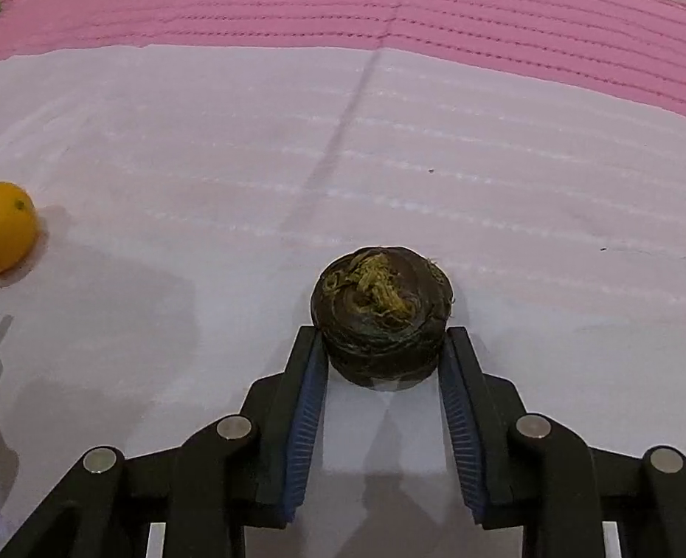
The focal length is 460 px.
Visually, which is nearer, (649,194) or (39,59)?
(649,194)

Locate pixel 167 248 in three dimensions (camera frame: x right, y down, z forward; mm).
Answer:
(-64, -10, 157)

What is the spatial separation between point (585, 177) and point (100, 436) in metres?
0.199

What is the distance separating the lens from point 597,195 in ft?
0.510

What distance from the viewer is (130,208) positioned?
0.169 m

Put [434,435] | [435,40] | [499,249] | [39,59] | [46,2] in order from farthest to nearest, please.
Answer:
[46,2] → [39,59] → [435,40] → [499,249] → [434,435]

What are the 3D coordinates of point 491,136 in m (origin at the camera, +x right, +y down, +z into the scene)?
(0.062, -0.059, 0.175)

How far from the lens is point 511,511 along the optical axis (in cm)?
6.7

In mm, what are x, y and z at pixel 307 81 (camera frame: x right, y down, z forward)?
(-18, -93, 202)

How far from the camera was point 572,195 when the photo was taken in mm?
156

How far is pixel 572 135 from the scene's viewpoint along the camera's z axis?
0.173 metres

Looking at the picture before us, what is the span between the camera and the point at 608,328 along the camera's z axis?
0.420 ft

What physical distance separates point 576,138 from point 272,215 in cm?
13.3

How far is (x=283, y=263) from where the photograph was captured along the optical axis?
150mm

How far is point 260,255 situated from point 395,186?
5.5 centimetres

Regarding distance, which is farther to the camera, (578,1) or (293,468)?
(578,1)

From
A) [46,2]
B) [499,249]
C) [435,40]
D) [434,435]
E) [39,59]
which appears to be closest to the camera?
[434,435]

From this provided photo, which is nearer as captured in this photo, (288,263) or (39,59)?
(288,263)

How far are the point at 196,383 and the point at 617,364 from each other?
0.423 feet

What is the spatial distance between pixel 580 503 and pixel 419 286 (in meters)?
0.069

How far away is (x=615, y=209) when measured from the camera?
15.1 centimetres

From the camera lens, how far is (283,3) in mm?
249

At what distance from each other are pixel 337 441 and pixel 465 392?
4.3cm
